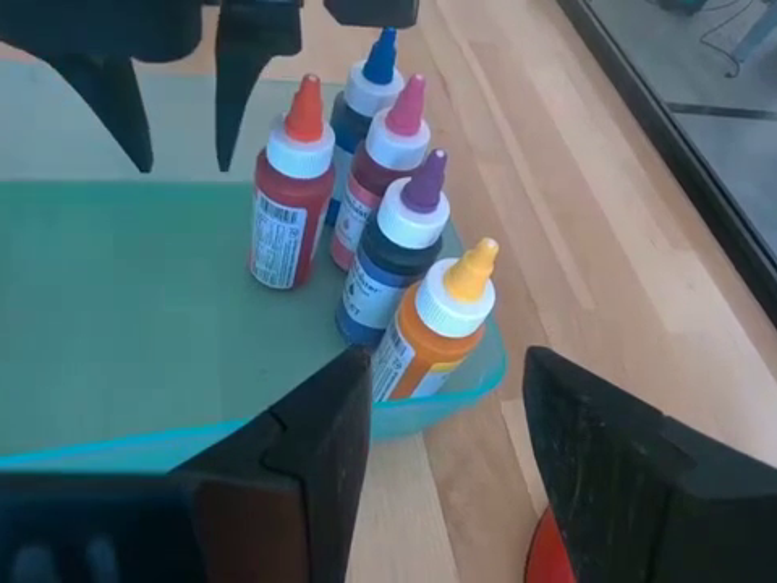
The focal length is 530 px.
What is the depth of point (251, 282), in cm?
28.3
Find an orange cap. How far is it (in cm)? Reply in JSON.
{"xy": [305, 114], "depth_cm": 20.7}
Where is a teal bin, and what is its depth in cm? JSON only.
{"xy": [75, 324], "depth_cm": 24.4}
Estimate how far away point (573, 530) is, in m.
0.08
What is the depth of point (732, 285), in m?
0.40
